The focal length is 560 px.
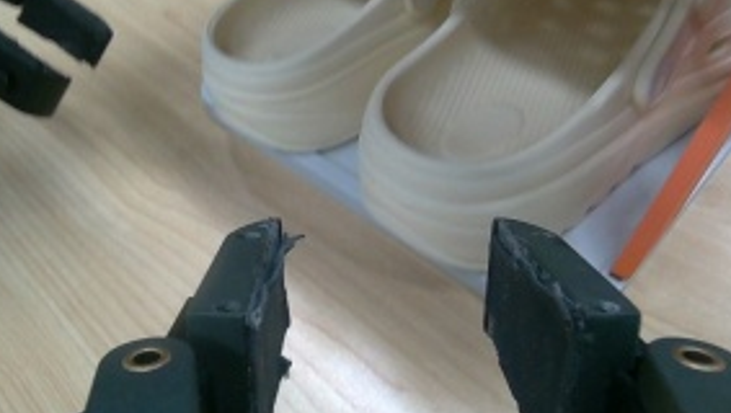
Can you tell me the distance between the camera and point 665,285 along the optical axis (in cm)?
22.2

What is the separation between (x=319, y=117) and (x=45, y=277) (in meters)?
0.15

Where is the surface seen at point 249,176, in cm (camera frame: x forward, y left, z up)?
(28.4, 5.9, 1.5)

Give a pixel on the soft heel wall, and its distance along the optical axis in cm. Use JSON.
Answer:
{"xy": [494, 179], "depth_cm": 18.7}

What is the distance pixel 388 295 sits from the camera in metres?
0.23

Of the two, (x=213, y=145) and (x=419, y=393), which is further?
(x=213, y=145)

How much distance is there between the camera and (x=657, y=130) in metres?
0.23

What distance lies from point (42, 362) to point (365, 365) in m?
0.14

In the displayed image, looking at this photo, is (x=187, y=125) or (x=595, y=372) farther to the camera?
(x=187, y=125)

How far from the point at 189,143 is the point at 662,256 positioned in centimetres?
23.5

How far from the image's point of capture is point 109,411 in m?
0.06

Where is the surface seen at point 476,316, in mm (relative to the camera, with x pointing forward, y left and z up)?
(221, -43, -43)

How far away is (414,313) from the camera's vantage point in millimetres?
225

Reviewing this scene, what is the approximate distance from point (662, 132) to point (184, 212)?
216 mm

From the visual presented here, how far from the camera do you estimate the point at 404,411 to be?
199mm

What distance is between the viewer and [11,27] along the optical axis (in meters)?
0.41

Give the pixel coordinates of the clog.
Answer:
(546,130)

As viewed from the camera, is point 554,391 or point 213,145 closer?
point 554,391

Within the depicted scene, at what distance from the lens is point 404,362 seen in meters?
0.21
